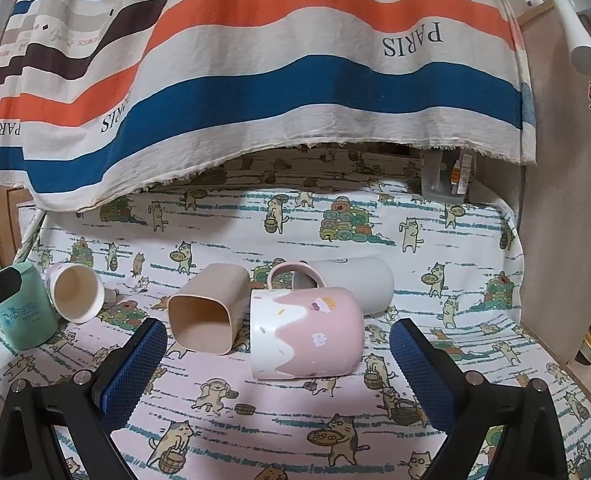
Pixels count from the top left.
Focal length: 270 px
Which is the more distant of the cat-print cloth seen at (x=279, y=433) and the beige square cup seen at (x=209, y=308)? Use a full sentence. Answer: When the cat-print cloth seen at (x=279, y=433) and the beige square cup seen at (x=209, y=308) are compared by camera distance, the farther is the beige square cup.
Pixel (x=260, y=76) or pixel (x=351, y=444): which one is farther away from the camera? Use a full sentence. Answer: Depth comparison of pixel (x=260, y=76) and pixel (x=351, y=444): the farther is pixel (x=260, y=76).
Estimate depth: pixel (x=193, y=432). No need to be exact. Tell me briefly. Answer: The distance between the lens and pixel (x=193, y=432) is 16 cm.
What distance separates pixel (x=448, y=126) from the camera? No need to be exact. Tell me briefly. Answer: The camera is separated from pixel (x=448, y=126) by 28 cm.
